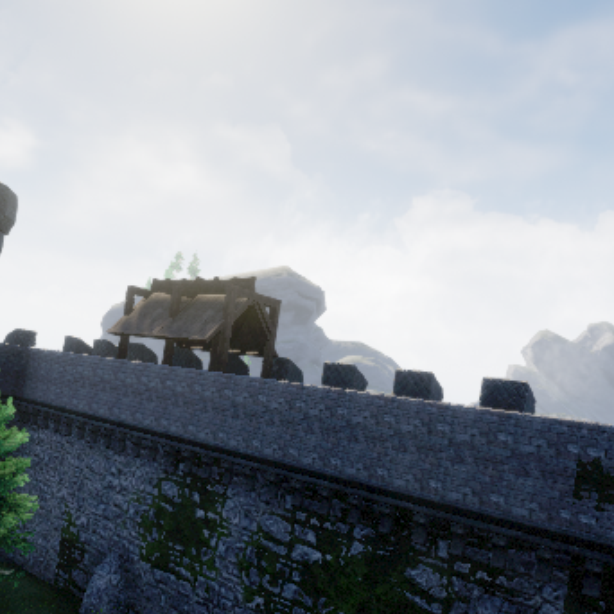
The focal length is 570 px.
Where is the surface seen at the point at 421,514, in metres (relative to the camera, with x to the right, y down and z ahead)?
(2.96, 5.58, 15.27)

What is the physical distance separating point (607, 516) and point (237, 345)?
15605mm

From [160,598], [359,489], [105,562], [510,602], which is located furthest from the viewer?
[105,562]

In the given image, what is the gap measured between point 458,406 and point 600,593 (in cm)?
507

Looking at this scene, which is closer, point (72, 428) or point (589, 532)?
point (589, 532)

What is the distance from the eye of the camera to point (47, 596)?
70.9 ft

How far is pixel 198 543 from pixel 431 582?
857 cm

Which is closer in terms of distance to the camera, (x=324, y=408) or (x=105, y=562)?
(x=324, y=408)

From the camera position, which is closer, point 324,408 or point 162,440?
point 324,408

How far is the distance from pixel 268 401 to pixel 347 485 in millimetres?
3788

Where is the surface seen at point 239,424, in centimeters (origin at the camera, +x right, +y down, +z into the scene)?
(-232, 406, 1900)

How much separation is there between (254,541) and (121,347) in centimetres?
1081

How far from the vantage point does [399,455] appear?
623 inches

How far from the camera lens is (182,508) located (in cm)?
2034

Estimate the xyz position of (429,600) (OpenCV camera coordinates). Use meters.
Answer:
(3.22, 7.85, 15.04)

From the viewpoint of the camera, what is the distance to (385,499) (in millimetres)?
15824

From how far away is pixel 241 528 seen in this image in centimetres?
1872

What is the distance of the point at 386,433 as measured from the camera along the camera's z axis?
53.0 ft

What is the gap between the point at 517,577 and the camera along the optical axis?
14.1 meters

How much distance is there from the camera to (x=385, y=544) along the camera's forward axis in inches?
630

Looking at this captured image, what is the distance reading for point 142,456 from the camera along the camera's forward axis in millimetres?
22007

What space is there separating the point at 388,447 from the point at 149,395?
33.3 feet

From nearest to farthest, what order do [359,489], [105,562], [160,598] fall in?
[359,489], [160,598], [105,562]
